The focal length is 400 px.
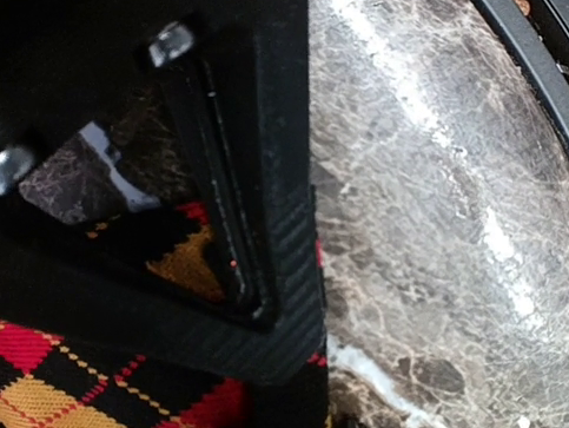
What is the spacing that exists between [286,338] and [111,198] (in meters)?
0.056

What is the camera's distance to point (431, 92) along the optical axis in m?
0.085

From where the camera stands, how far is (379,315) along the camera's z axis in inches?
3.52

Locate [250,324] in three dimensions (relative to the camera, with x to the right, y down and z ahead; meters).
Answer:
(-0.006, 0.019, 0.068)

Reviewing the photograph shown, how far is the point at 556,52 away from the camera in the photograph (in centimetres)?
8.5

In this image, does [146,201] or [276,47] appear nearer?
[276,47]

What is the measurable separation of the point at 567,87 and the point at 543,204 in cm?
3.0

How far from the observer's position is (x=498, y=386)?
0.285ft

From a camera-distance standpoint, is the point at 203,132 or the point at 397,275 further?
the point at 397,275

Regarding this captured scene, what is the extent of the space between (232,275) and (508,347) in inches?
2.75

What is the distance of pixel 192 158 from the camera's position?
0.248 ft

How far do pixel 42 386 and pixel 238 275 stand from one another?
2.95 inches

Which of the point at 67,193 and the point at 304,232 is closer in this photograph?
the point at 304,232

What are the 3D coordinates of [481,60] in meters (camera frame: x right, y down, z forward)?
(0.046, -0.036, 0.083)

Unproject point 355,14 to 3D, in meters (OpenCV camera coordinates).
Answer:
(0.016, -0.046, 0.086)

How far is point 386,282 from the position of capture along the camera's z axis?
8.9 centimetres

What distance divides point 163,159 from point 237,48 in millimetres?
49

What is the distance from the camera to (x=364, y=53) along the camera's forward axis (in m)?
0.086

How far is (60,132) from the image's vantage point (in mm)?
35

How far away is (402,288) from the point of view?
88 mm

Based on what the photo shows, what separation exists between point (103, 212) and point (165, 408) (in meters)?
0.051
